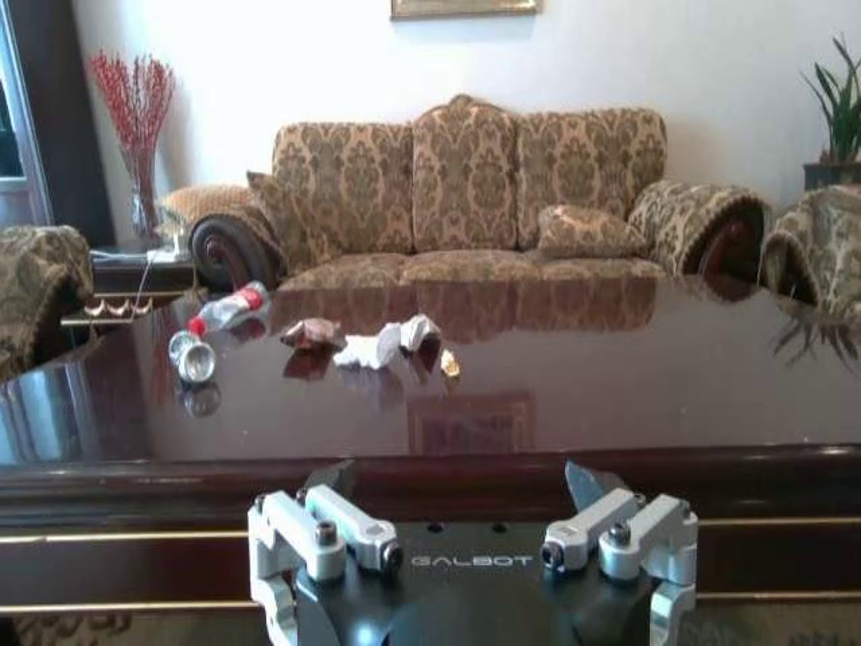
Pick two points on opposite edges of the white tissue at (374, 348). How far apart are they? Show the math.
Real span ≈ 20.9 cm
Edge pixels: (334, 361), (439, 330)
Span in the image = √((439 - 334)² + (361 - 330)²) = 109 px
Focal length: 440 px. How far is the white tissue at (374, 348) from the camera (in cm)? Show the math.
Depth = focal length × real span / span in the image = 440 × 20.9 / 109 = 84.4 cm
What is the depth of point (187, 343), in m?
0.751
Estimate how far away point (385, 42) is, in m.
2.416
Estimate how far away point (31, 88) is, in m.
2.169
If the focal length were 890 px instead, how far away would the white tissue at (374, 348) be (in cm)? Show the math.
Depth = focal length × real span / span in the image = 890 × 20.9 / 109 = 170.7 cm
